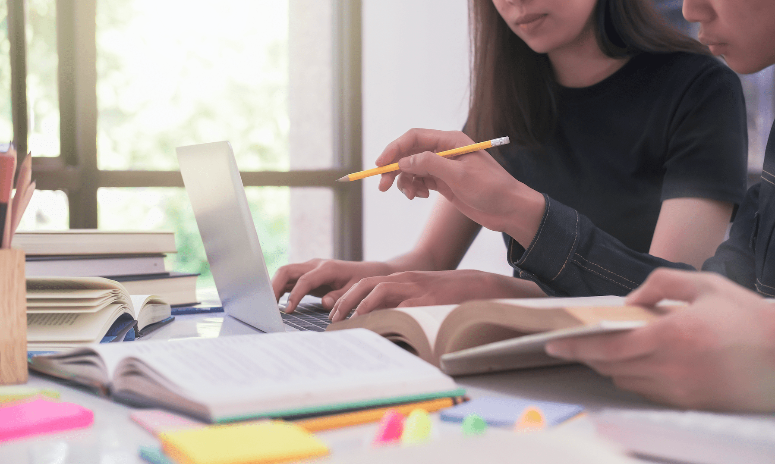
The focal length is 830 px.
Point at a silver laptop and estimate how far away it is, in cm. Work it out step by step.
Location: (235, 241)
Endpoints: (190, 146), (279, 330)
Size in the image = sqrt((279 - 190)^2 + (330 - 146)^2) = 204 px
Actual size: about 20.5 cm
Depth = focal length * actual size / size in the image = 830 * 20.5 / 204 = 83.4 cm
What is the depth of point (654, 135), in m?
1.178
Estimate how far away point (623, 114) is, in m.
1.231
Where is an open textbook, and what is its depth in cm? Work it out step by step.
Location: (256, 372)
Endpoints: (29, 363), (454, 382)
Size in the image = sqrt((454 - 29)^2 + (382 - 363)^2) = 425 px
Actual size: about 29.7 cm
Depth = focal length * actual size / size in the image = 830 * 29.7 / 425 = 58.0 cm
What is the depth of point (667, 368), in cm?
55.3
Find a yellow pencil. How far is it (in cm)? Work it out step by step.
Location: (440, 154)
Endpoints: (336, 180), (507, 139)
Size in the image = sqrt((507 - 336)^2 + (180 - 139)^2) = 176 px
Actual size: about 19.4 cm
Depth = focal length * actual size / size in the image = 830 * 19.4 / 176 = 91.5 cm
